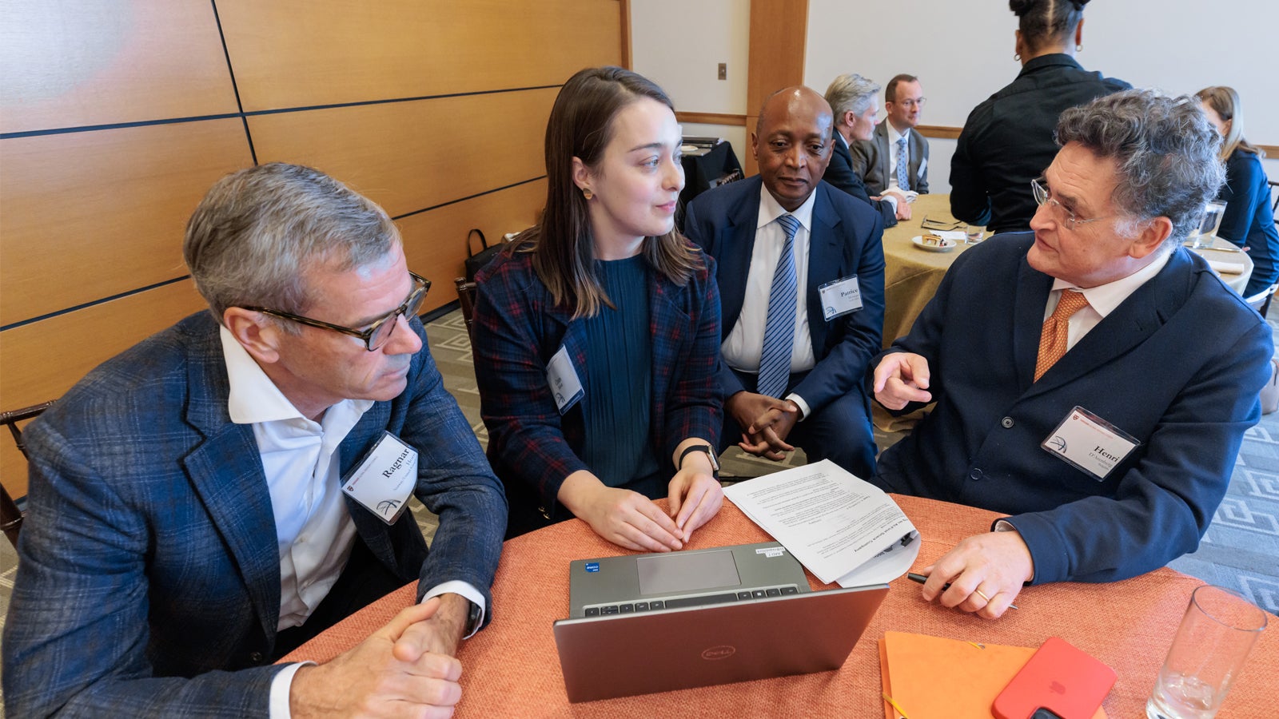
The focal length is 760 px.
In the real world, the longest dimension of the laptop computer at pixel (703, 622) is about 31.5 centimetres.
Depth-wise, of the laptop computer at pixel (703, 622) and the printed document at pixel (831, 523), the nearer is the laptop computer.
